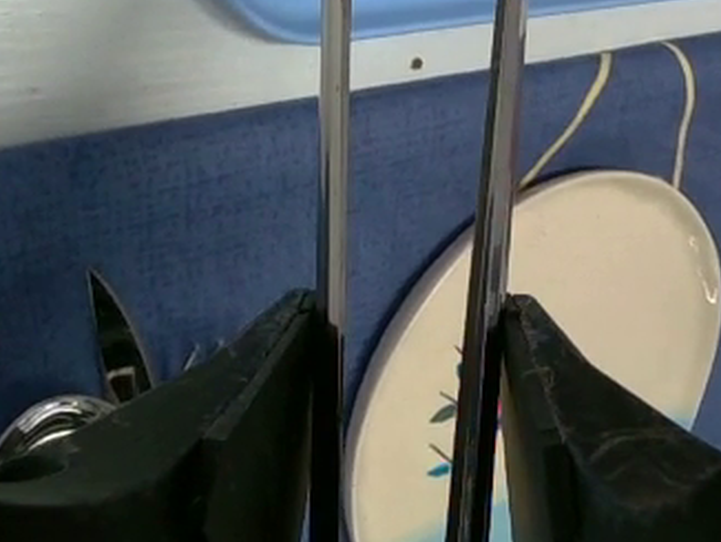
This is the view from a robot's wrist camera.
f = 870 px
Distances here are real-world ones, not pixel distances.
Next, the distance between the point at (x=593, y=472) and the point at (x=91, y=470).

4.3 centimeters.

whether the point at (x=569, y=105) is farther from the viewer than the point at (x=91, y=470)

Yes.

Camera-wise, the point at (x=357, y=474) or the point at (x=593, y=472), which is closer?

The point at (x=593, y=472).

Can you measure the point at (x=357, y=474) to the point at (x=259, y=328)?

19.9 centimeters.

